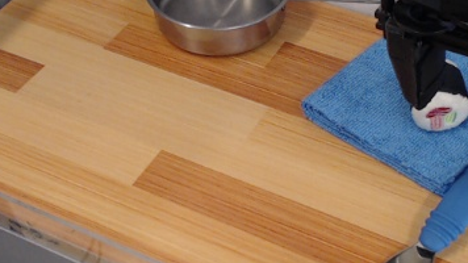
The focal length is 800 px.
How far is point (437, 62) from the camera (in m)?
0.38
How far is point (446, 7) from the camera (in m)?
0.33
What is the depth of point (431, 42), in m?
0.35
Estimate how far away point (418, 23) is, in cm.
35.3
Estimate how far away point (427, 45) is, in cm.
36.2
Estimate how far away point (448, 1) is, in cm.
32.4
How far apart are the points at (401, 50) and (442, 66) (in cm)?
3.9
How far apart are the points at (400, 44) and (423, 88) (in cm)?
3.3
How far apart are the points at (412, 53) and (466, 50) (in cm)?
2.3
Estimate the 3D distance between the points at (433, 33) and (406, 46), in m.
0.01
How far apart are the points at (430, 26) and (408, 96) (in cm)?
4.0
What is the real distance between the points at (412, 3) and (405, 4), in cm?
0.3
